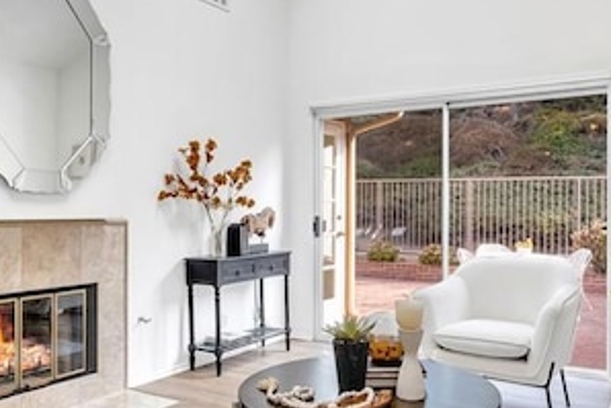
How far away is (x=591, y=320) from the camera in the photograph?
13.6 ft

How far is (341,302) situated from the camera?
5.35 metres

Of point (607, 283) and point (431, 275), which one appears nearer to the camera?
point (607, 283)

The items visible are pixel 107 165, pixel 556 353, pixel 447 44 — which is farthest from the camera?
pixel 447 44

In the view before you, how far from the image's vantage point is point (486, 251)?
4.41 metres

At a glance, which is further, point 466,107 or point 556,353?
point 466,107

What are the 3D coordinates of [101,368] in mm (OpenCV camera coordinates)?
(-1196, 969, 3762)

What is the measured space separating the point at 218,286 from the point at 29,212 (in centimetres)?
139

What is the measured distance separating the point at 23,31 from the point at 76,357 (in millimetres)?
1801

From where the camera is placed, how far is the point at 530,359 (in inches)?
120

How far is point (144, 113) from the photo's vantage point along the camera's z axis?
4.13 m

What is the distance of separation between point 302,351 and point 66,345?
6.06 feet

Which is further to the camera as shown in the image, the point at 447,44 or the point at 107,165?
the point at 447,44

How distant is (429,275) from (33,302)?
2.74m

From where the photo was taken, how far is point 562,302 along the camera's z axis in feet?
9.86

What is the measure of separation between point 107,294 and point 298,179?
1.98 metres

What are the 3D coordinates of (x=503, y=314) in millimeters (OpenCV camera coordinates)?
(1177, 658, 3675)

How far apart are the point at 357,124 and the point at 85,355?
9.02 feet

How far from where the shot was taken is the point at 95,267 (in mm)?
3734

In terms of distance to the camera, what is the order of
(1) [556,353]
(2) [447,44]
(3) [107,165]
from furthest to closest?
(2) [447,44] → (3) [107,165] → (1) [556,353]

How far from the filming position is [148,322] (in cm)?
413

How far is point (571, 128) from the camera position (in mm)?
4141

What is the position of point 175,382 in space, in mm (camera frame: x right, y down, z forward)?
(-827, 1144, 4063)
